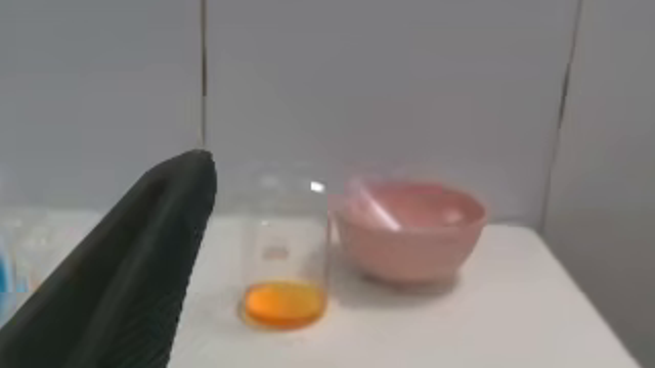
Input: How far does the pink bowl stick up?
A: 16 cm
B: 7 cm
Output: B
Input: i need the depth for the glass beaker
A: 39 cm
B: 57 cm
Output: B
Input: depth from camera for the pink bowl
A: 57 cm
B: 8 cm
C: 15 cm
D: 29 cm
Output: A
